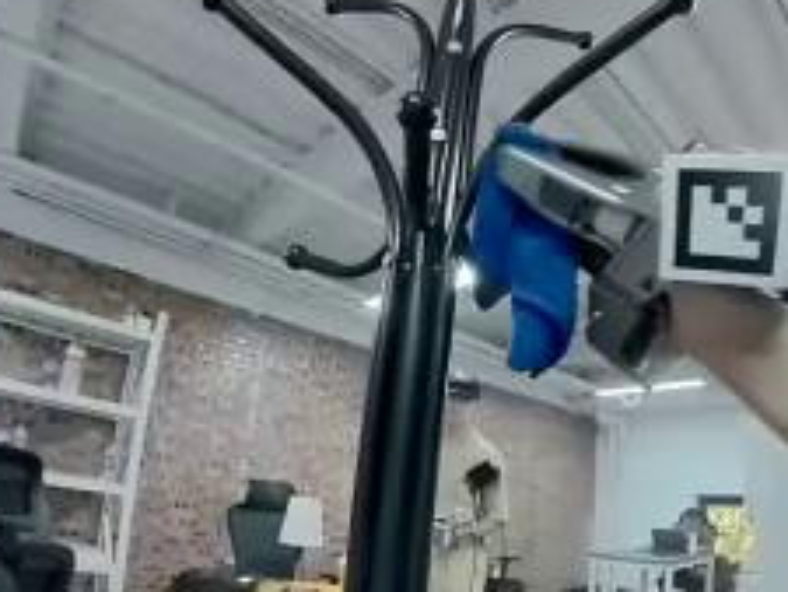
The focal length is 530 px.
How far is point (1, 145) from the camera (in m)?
2.139
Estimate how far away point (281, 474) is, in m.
3.704
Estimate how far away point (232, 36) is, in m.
2.010
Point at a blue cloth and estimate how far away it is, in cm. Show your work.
Location: (520, 257)
Edges: (471, 250), (576, 250)
Size in the image = 576 - 471 = 105 px
Physical size ≈ 7.0 cm
Distance = focal length · physical size / size in the image = 530 · 7.0 / 105 = 35.3 cm
